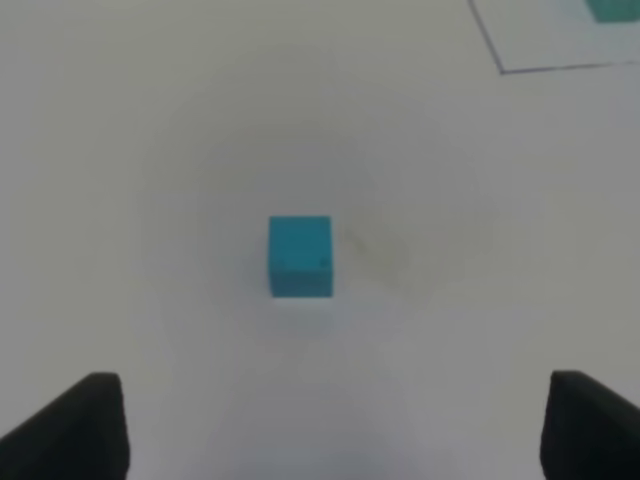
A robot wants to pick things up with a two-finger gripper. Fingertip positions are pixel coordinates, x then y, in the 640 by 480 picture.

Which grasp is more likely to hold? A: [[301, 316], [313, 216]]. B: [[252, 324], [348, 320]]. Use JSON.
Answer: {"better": "A", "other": "misses"}

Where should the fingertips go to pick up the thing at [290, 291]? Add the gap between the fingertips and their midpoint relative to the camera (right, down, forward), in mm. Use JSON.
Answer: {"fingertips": [[255, 264], [346, 263]], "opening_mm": 60, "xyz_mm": [-11, 30, 325]}

